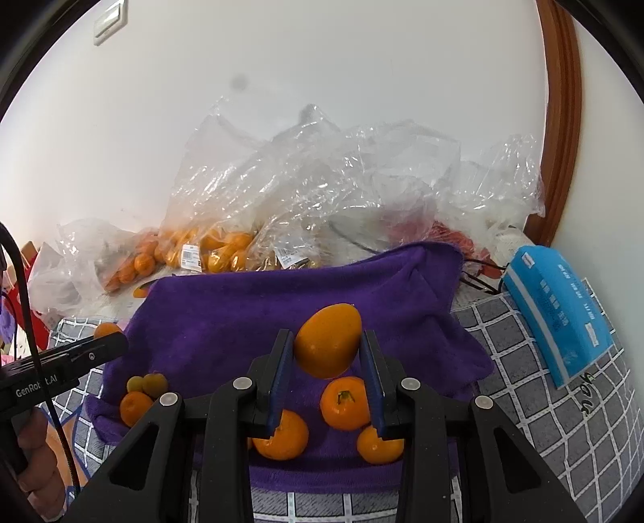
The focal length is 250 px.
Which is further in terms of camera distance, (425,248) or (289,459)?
(425,248)

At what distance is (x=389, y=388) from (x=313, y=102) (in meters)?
0.35

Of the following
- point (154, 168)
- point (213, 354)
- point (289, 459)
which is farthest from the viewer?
point (154, 168)

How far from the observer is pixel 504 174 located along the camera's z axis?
26.3 cm

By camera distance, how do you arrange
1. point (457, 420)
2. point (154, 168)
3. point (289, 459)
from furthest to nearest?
point (154, 168) > point (289, 459) > point (457, 420)

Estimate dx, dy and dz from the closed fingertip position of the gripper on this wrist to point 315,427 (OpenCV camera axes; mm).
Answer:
(-10, 87, 41)

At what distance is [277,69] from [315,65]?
5.3 cm

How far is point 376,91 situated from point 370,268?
0.837 feet

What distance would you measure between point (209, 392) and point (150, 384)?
0.06 meters

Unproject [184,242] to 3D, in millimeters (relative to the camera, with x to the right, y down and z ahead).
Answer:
(-220, -48, 337)

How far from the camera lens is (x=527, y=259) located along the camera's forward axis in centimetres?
20.2

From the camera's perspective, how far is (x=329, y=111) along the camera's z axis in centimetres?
29.8

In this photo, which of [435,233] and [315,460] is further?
[435,233]

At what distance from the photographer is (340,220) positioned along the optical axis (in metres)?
0.27

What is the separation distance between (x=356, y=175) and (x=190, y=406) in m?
0.23

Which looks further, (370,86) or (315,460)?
(370,86)

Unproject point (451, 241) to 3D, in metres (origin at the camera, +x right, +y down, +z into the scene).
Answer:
(0.162, -0.042, 0.290)

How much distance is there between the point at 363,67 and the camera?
25.2 cm

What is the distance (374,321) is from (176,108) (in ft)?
1.37

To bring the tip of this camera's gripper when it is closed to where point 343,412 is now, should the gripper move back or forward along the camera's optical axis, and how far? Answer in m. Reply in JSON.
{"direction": "forward", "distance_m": 0.024}

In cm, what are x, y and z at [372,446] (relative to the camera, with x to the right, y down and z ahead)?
(3.1, 11.6, 13.5)

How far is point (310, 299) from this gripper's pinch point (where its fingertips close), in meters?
0.14

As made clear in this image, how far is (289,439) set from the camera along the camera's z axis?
0.14 m

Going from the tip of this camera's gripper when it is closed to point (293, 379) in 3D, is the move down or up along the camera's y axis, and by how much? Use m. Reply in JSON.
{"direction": "down", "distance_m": 0.057}

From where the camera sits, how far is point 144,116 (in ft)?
0.87

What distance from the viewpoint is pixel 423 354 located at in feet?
0.61

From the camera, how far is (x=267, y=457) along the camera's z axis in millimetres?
140
